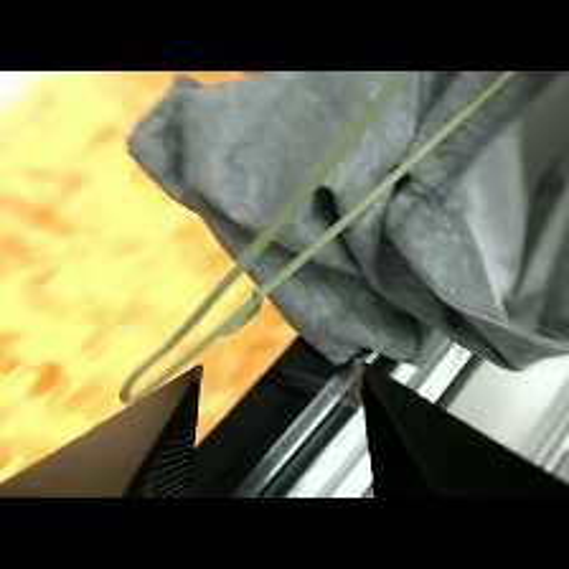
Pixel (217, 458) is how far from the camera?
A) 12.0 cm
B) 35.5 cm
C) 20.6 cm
B

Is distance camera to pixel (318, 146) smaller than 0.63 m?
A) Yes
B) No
A

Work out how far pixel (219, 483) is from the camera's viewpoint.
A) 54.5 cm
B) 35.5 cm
B

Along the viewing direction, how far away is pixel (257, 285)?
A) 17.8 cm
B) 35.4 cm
B

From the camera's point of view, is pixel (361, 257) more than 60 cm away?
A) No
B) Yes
A

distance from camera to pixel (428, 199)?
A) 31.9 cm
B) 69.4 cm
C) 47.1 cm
A

